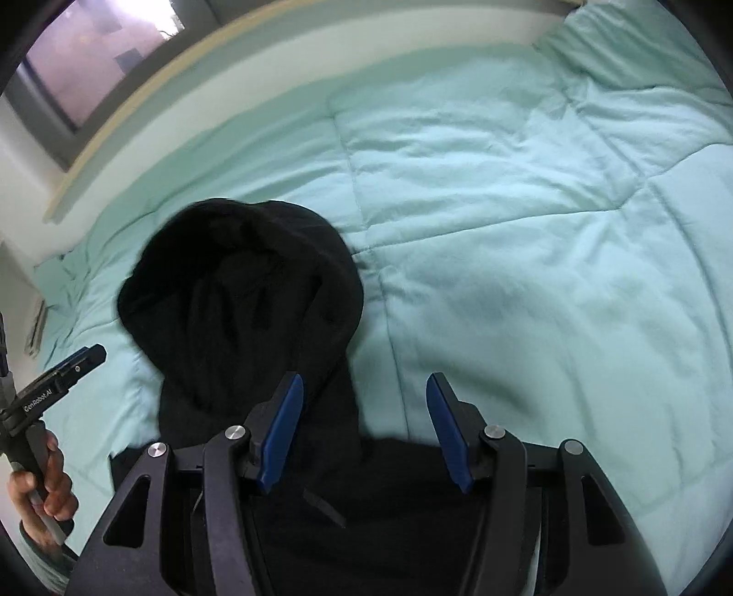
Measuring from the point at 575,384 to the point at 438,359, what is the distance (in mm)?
136

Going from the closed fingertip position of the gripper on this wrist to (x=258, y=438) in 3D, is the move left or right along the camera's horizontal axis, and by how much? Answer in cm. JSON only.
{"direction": "left", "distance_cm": 3.2}

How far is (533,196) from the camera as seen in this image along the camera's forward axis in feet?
0.91

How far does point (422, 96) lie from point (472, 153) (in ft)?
0.45

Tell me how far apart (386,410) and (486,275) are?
0.527 ft

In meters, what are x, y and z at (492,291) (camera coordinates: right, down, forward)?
(0.124, -0.014, 0.257)

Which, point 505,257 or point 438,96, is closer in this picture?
point 505,257

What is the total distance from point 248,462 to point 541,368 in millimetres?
245

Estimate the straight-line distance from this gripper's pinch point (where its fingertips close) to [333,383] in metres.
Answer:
0.12

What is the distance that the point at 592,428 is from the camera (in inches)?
6.97

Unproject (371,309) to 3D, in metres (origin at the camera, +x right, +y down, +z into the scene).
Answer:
(0.007, 0.003, 0.286)

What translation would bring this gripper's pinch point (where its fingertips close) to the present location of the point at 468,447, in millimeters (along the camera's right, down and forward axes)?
(28, 4, -59)

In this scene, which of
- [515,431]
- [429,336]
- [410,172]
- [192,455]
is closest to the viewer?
[192,455]

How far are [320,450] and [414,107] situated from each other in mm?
452

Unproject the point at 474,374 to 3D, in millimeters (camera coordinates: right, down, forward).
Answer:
(98, 61, 236)

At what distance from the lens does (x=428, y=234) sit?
11.66 inches

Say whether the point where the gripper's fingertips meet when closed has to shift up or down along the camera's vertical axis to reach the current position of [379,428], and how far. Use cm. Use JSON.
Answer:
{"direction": "down", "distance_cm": 7.0}

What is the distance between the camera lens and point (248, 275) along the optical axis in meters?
0.26

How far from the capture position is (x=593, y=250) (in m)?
0.23

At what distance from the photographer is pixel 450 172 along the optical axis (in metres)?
0.31

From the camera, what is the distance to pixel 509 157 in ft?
0.98

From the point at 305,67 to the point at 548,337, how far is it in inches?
21.01

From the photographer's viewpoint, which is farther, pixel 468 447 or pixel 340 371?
pixel 340 371

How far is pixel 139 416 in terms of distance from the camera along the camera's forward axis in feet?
1.00

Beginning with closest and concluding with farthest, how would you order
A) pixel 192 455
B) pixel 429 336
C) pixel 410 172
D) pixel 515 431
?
pixel 192 455 → pixel 515 431 → pixel 429 336 → pixel 410 172

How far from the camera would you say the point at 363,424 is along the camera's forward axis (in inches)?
9.26
